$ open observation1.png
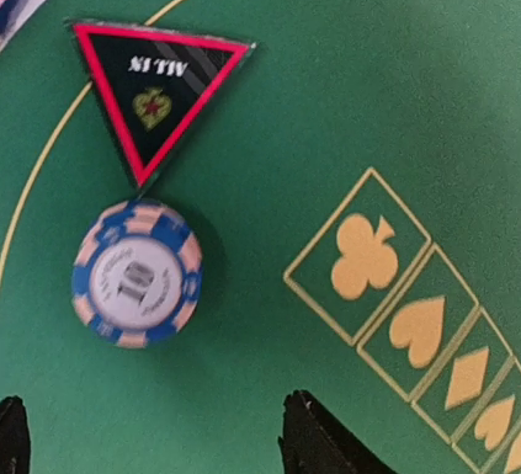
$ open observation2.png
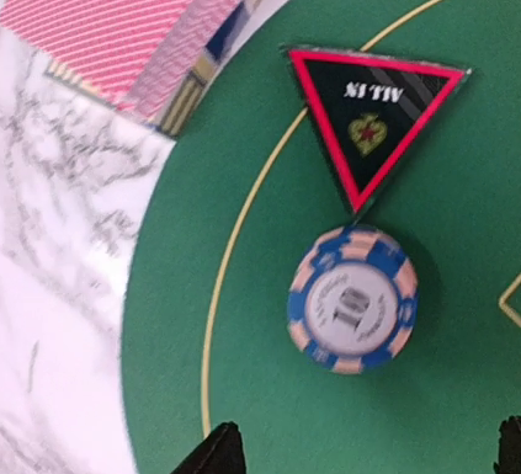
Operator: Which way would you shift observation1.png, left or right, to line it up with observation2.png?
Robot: right
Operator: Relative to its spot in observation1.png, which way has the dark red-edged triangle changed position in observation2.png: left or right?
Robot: right
